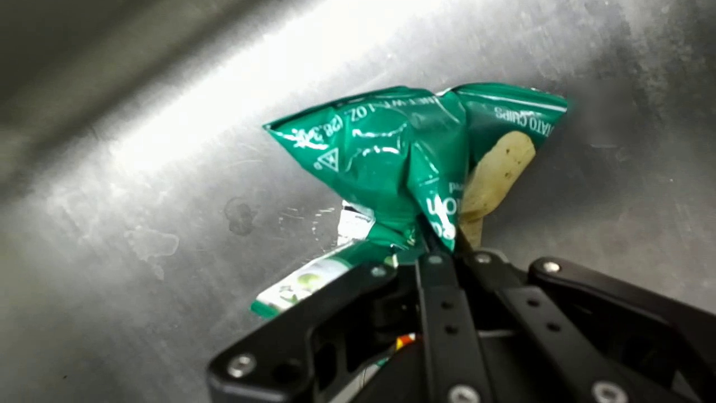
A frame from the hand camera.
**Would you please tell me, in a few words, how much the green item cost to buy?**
Can't tell from the photo.

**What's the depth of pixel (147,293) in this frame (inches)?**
10.6 in

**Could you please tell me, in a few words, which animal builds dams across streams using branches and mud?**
The beaver.

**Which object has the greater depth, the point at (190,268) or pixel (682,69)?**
the point at (190,268)

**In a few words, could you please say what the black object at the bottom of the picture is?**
A robotic gripper.

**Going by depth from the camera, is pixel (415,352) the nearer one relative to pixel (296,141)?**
yes

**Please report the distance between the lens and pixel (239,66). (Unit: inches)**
8.4 in

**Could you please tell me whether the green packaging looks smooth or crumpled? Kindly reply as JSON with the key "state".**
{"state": "crumpled"}

